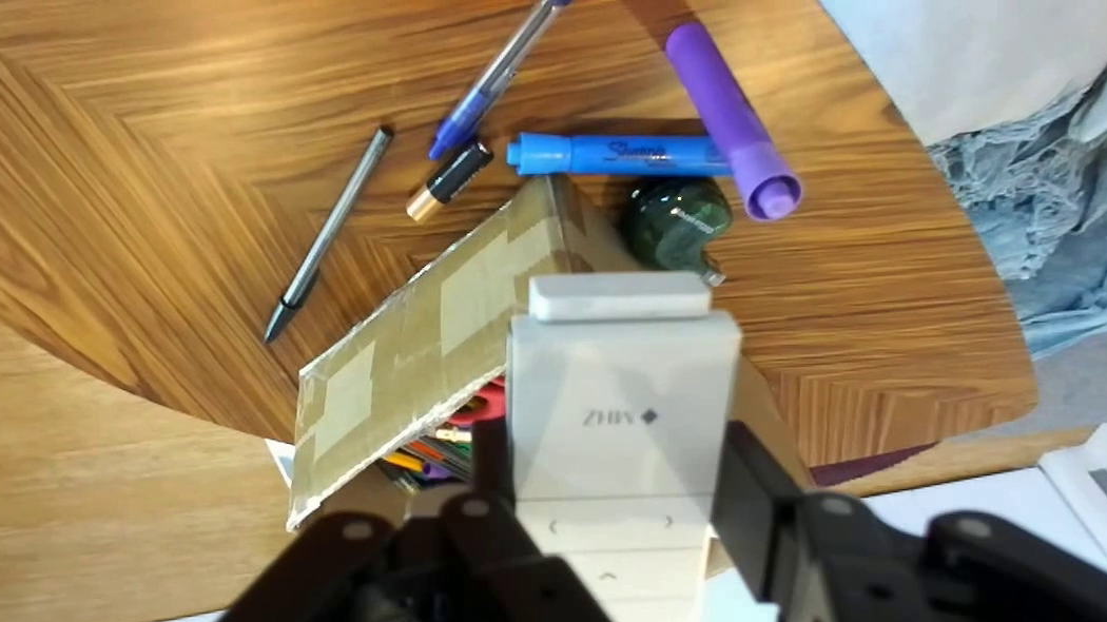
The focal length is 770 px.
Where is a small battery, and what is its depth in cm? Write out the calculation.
Location: (461, 167)
Opposite edges: (410, 216), (484, 144)
Size in the image = √((484 - 410)² + (216 - 144)²) = 103 px
Real size ≈ 4.9 cm
Distance from the camera = focal length × real size / size in the image = 770 × 4.9 / 103 = 36.6 cm
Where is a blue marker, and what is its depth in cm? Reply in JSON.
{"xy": [541, 154], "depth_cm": 33.9}
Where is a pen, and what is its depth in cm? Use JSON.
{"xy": [307, 275], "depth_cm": 39.0}
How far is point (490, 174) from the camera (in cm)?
36.3
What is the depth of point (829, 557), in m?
0.105
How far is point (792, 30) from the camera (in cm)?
32.5
